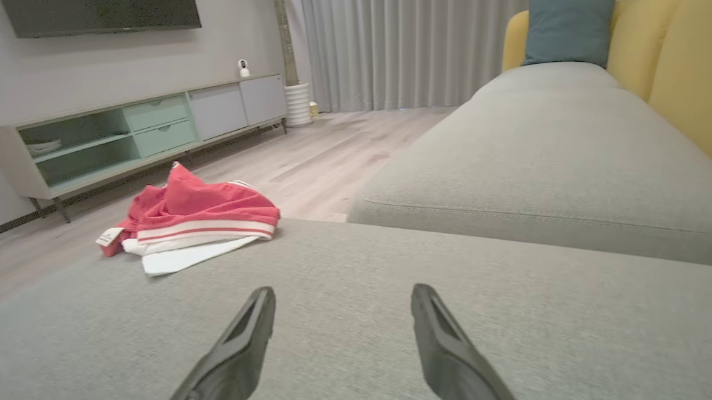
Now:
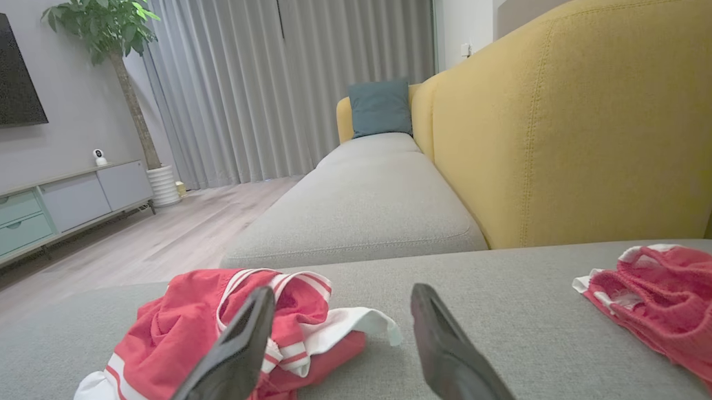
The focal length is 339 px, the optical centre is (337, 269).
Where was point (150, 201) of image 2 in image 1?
[284, 119]
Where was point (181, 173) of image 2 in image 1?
[317, 93]
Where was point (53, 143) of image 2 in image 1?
[204, 49]
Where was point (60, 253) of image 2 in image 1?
[200, 161]
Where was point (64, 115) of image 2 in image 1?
[216, 20]
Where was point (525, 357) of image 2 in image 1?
out of view
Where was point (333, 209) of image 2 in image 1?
[517, 155]
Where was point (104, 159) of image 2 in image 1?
[247, 70]
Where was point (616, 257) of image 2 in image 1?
out of view
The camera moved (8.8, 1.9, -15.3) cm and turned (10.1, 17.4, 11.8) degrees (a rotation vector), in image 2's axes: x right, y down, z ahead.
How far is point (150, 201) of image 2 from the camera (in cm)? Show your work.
Same point in image 1: (284, 119)
Lens distortion: small
With the camera's turn undone = (284, 119) rotated by (-10.1, -17.4, -11.8) degrees = (151, 199)
Disparity in y = 199 − 201 = -2 px, too small to triangulate
Depth by eye ≈ 312.1 cm
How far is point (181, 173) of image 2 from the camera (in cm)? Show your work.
Same point in image 1: (317, 93)
Lens distortion: small
With the camera's turn undone = (317, 93) rotated by (-10.1, -17.4, -11.8) degrees = (183, 171)
Disparity in x = 183 − 181 = 2 px, too small to triangulate
Depth by eye ≈ 399.6 cm
